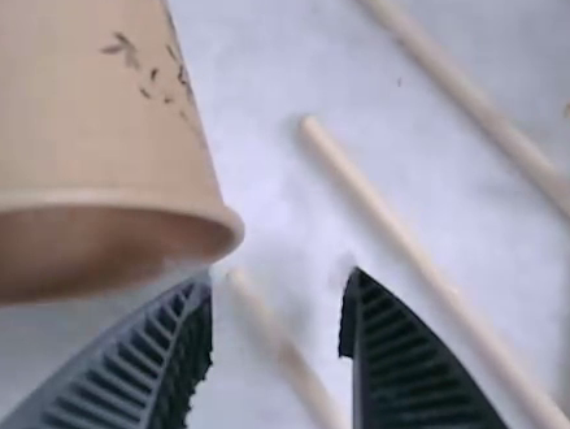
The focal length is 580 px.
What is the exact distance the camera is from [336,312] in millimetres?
143

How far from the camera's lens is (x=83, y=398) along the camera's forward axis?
9.0 centimetres

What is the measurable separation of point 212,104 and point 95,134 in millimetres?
73

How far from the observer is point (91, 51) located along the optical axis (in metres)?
0.086

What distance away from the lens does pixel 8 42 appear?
8.2cm

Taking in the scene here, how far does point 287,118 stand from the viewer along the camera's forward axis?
5.87 inches

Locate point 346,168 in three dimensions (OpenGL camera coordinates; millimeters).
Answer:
(15, 11, -145)

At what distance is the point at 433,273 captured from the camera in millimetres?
143

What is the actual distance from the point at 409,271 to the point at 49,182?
3.68 inches

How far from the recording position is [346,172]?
145mm

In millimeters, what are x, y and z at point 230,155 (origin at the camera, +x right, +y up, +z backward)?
(-14, 15, -148)

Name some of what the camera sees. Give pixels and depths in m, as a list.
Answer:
- leaf-printed cup (25, 90): 0.079 m
- single chopstick (290, 368): 0.141 m

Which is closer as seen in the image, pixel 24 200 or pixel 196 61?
pixel 24 200

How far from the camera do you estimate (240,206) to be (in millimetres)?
147

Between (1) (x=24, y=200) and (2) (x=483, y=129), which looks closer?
(1) (x=24, y=200)

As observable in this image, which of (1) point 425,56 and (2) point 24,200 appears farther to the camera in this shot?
(1) point 425,56

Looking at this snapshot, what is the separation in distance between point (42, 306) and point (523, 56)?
0.445ft
